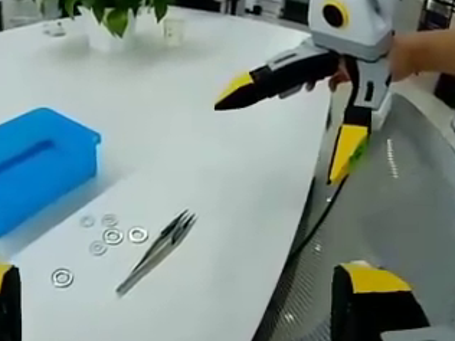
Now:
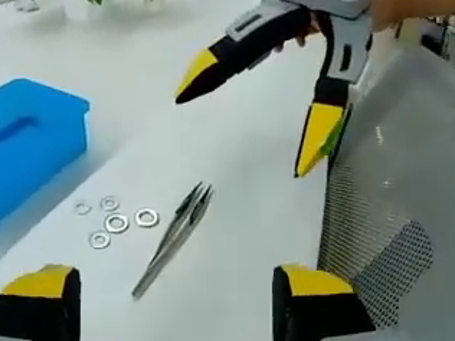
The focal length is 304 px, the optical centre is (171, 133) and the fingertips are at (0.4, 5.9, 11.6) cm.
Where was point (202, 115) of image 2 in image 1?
[207, 151]
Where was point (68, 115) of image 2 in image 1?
[82, 144]
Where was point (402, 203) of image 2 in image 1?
[374, 233]
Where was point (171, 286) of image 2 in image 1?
[151, 292]
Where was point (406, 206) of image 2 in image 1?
[376, 237]
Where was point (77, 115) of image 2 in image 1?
[89, 145]
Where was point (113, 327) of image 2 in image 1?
[97, 318]
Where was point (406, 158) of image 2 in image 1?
[389, 194]
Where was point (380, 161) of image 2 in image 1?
[367, 194]
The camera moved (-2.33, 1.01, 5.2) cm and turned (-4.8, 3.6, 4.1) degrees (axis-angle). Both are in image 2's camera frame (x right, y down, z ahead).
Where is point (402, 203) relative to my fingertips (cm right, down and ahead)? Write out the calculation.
In image 1: (374, 233)
Lens distortion: too large to triangulate
Depth by eye ≈ 22.0 cm
Right of the camera ≈ 21.8 cm
Down from the camera ≈ 6.6 cm
From the fingertips = (right, down, depth) - fingertips = (21.8, 6.6, 22.0) - (0.4, 5.9, 11.6) = (21.4, 0.7, 10.4) cm
If I closed now, would that point be between the fingertips? no
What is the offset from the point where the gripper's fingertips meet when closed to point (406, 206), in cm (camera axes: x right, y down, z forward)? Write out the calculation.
In image 1: (376, 237)
Lens distortion: too large to triangulate
Depth by eye ≈ 21.3 cm
Right of the camera ≈ 21.8 cm
Down from the camera ≈ 6.7 cm
From the fingertips = (right, down, depth) - fingertips = (21.8, 6.7, 21.3) - (0.4, 5.9, 11.6) = (21.4, 0.8, 9.7) cm
If I closed now, would that point be between the fingertips? no
